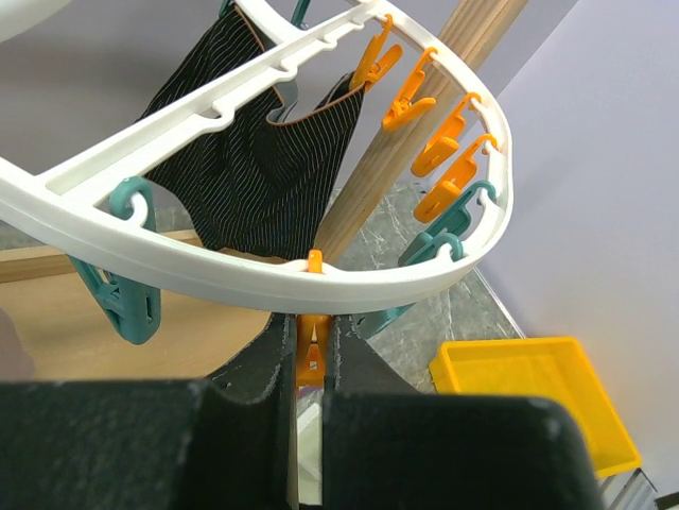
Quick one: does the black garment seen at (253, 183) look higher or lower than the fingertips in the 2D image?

higher

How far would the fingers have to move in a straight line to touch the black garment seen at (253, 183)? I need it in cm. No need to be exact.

33 centimetres

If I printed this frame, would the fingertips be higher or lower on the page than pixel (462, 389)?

higher

